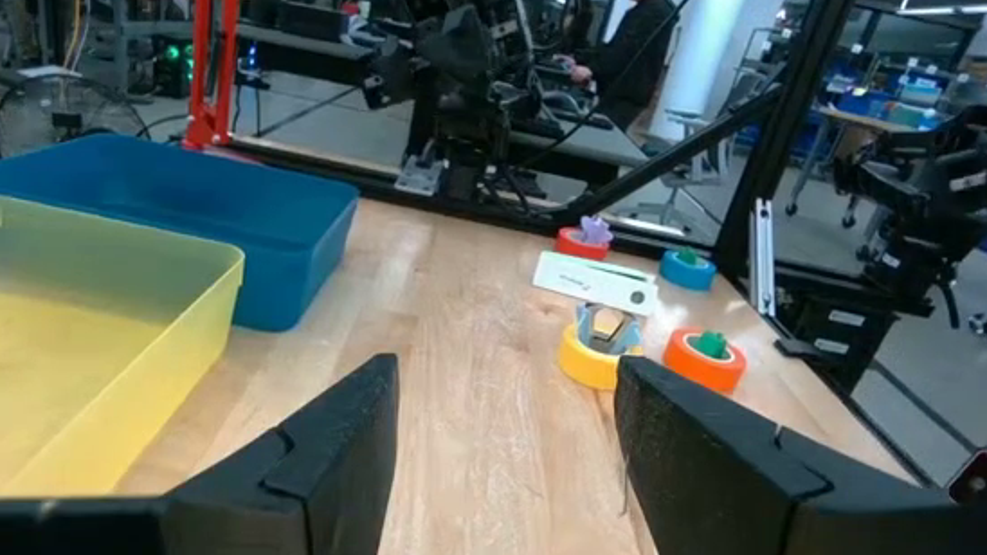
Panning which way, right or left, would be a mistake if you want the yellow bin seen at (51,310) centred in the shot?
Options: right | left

right

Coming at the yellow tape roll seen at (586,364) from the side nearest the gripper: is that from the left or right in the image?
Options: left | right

left

